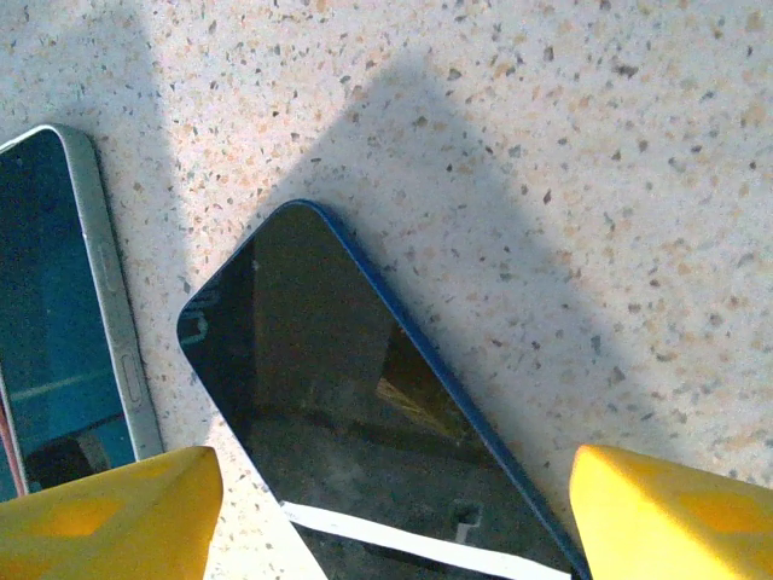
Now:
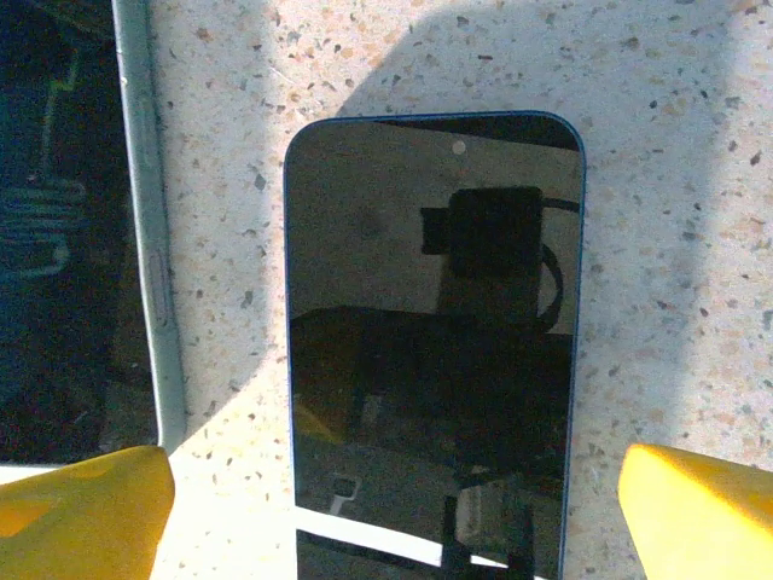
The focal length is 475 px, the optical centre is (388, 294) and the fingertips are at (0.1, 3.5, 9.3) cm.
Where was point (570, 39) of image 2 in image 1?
[373, 130]
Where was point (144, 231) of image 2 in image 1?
[113, 338]
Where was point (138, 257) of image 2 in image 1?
[111, 359]
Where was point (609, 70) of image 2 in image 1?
[408, 148]
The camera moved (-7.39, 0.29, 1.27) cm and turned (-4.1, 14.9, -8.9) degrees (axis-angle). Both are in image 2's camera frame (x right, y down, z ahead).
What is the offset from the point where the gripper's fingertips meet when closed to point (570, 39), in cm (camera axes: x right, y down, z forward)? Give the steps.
Same point in image 1: (373, 130)
Lens distortion: small
Corrected for the turn = (373, 130) rotated by (4.1, -14.9, 8.9) degrees = (274, 74)
Shift in x = 274 − 570 = -296 px
Pixels from centre = 274 − 388 = -114 px
Depth = (focal length × move right − pixels from centre × move ahead) / shift = (475 × (-7.39) − (-114) × 1.27) / (-296) = (-3510.25 − (-144.78)) / (-296) = -3365.47 / (-296) = 11.4 cm
Right of the camera = (x − centre x) × depth / focal length = (570 − 388) × 11.4 / 475 = 4.4 cm
Down from the camera = (y − centre y) × depth / focal length = (39 − 294) × 11.4 / 475 = -6.1 cm
From the fingertips = (right, down, depth) − fingertips = (4.4, -6.1, 11.4) − (0.1, 3.5, 9.3) = (4.3, -9.6, 2.1) cm
Between the fingers? no
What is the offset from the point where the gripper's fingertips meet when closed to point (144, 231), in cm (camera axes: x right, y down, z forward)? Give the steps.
Same point in image 1: (113, 338)
Lens distortion: small
Corrected for the turn = (113, 338) rotated by (4.1, -14.9, 8.9) degrees = (-87, 246)
Shift in x = -87 − 144 = -231 px
Pixels from centre = -87 − 388 = -475 px
Depth = (focal length × move right − pixels from centre × move ahead) / shift = (475 × (-7.39) − (-475) × 1.27) / (-231) = (-3510.25 − (-603.25)) / (-231) = -2907 / (-231) = 12.6 cm
Right of the camera = (x − centre x) × depth / focal length = (144 − 388) × 12.6 / 475 = -6.5 cm
Down from the camera = (y − centre y) × depth / focal length = (231 − 294) × 12.6 / 475 = -1.7 cm
From the fingertips = (right, down, depth) − fingertips = (-6.5, -1.7, 12.6) − (0.1, 3.5, 9.3) = (-6.6, -5.2, 3.3) cm
Between the fingers? no
